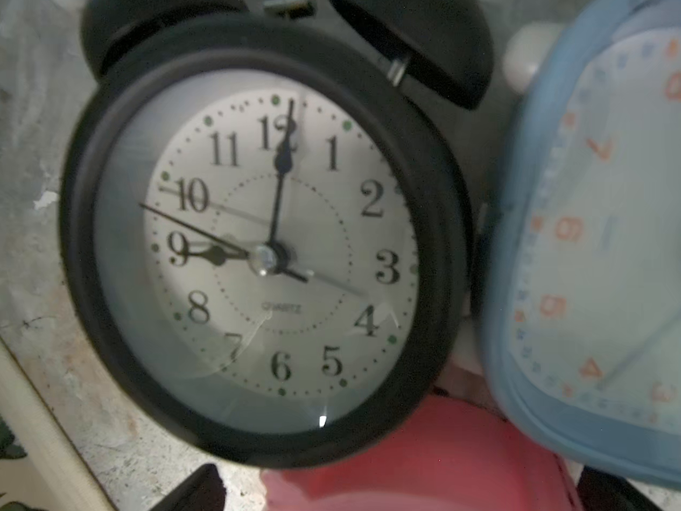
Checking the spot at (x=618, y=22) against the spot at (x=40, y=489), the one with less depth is the spot at (x=618, y=22).
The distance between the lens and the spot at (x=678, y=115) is 6 cm.
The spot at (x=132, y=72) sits 8 cm from the camera.
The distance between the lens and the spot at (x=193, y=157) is 8 cm.
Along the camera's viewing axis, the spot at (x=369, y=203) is 7 cm out.
